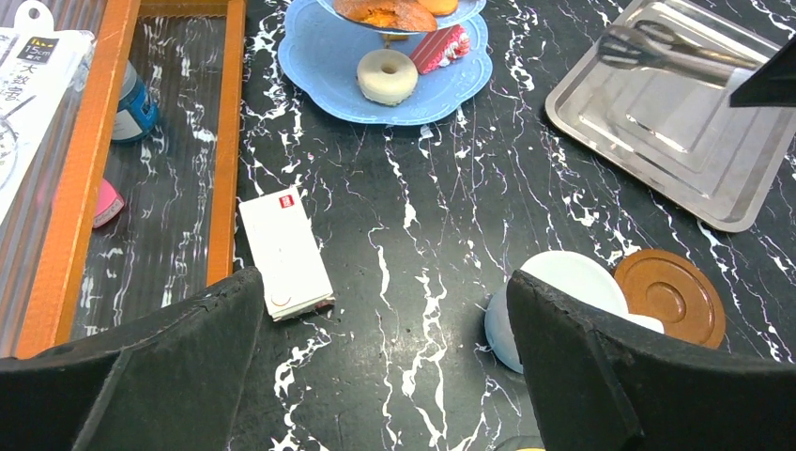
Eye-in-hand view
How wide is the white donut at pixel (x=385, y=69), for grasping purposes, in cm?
6.8 centimeters, roughly.

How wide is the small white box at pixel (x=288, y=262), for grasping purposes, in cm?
5.5 centimeters, roughly.

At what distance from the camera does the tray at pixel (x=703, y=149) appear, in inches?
The camera is 19.0 inches from the tray at pixel (x=703, y=149).

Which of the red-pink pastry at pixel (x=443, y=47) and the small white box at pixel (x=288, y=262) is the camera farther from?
The red-pink pastry, by depth.

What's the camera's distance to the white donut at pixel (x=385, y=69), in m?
0.464 meters from the camera.

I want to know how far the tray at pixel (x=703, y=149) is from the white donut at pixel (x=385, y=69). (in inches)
It comes to 15.5 inches.

